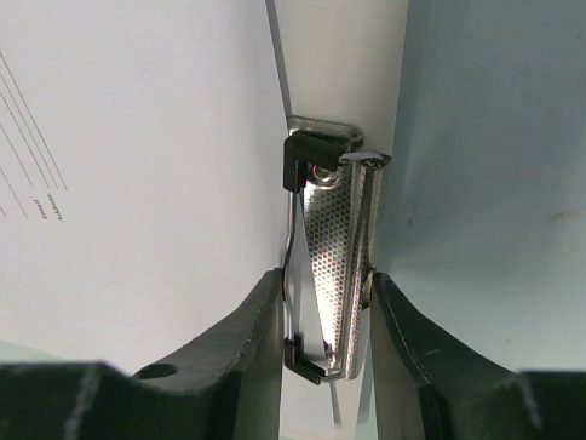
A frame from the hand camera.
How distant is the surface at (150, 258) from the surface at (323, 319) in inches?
3.3 inches
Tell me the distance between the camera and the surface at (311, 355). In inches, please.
6.8 inches
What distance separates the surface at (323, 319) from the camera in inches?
6.3 inches
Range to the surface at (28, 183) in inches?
8.1 inches
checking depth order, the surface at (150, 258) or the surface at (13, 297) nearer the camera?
the surface at (150, 258)
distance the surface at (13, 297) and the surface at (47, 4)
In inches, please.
6.6 inches
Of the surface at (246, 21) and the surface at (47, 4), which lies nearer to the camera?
the surface at (246, 21)
